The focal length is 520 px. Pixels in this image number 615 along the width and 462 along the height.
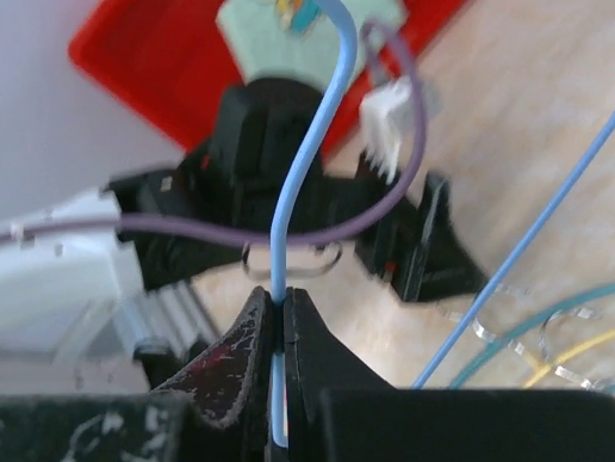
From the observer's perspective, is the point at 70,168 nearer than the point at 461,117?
No

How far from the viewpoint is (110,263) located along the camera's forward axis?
1.061 ft

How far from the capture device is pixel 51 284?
0.32 m

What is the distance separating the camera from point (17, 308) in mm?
315

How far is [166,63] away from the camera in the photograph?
1.951 ft

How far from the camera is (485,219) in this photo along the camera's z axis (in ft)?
1.70

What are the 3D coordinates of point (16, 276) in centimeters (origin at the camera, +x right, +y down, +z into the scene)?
(-17.4, 2.7, 30.3)

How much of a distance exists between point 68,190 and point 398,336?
18.33 inches

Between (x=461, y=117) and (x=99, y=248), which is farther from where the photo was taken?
(x=461, y=117)

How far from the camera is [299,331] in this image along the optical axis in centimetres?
10.6

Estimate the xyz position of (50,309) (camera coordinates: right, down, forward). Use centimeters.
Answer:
(-16.4, 5.0, 32.5)

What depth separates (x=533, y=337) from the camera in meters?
0.46

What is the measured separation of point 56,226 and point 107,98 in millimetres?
361

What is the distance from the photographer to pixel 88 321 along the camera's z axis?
0.79 meters

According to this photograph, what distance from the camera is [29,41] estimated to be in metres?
0.54

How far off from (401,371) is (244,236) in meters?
0.26

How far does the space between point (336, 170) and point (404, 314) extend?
20.3cm

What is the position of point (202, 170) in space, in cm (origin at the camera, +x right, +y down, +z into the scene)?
(-7.7, -4.4, 37.5)

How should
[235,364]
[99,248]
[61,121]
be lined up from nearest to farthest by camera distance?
[235,364], [99,248], [61,121]

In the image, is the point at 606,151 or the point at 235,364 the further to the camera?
the point at 606,151

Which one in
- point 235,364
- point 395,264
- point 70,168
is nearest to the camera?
point 235,364

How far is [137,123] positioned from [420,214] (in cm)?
44.5

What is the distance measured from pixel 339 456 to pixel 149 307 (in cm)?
74.3
